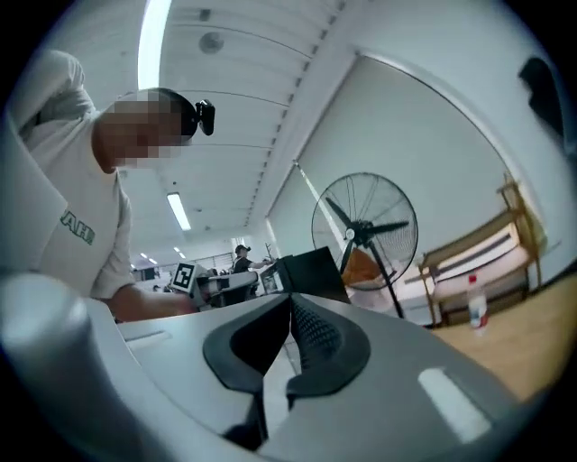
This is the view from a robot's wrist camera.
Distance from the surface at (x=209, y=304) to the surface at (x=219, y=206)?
10.2 feet

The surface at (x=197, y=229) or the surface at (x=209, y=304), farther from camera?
the surface at (x=197, y=229)

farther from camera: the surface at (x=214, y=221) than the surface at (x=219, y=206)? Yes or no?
yes

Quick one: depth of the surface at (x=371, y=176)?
2.3 feet

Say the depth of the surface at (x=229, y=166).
6.9 feet

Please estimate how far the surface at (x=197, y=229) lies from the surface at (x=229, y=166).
7.3 feet

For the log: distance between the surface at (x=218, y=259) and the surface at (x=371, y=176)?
16.2 feet

